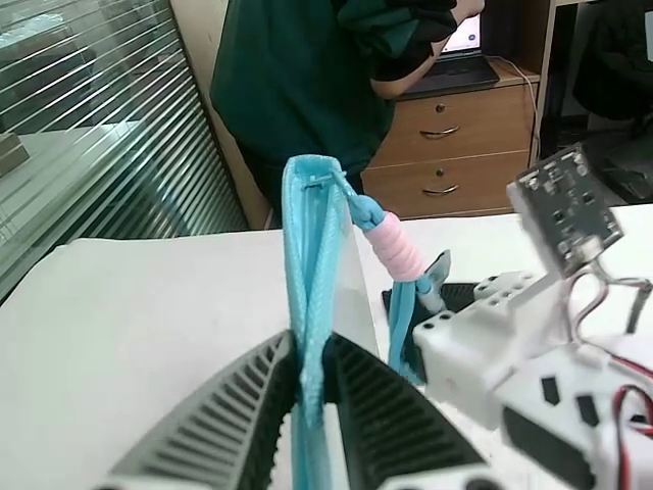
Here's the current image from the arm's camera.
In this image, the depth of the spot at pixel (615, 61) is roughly 1.77 m.
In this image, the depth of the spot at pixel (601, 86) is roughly 1.87 m.
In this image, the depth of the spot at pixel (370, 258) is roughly 0.53 m.
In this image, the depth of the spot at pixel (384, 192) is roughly 1.38 m.
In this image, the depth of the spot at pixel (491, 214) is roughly 1.41 m.
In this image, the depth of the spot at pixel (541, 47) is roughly 1.15 m.
